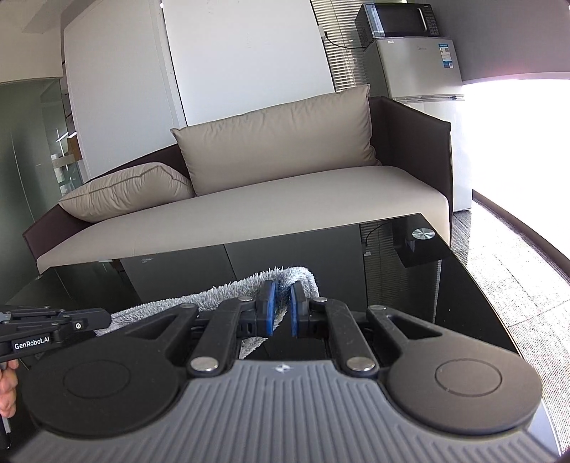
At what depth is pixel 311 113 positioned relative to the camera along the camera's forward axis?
1.082 metres

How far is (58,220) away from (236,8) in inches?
69.83

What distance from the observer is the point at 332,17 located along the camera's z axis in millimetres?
1413

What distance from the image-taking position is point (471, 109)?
1078 millimetres

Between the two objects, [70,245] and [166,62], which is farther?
[166,62]

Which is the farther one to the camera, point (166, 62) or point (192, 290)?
point (166, 62)

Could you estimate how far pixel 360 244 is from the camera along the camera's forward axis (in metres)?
0.405

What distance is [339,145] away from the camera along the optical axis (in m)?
1.106

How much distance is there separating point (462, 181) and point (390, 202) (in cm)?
95.1

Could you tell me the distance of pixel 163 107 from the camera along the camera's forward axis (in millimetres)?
1457

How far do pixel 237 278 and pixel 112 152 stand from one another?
72.13 inches

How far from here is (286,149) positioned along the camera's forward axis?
1134 millimetres

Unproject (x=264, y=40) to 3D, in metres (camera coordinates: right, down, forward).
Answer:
(-0.117, -1.072, 1.242)

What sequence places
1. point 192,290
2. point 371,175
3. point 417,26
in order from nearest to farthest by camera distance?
point 192,290
point 371,175
point 417,26

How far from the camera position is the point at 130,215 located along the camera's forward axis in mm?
1227

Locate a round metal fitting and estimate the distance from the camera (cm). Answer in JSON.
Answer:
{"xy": [423, 233], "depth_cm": 38.7}

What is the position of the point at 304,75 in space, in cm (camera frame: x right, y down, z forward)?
(10.7, -84.1, 129.5)

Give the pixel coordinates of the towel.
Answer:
(228, 290)

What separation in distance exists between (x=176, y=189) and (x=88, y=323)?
1.214m
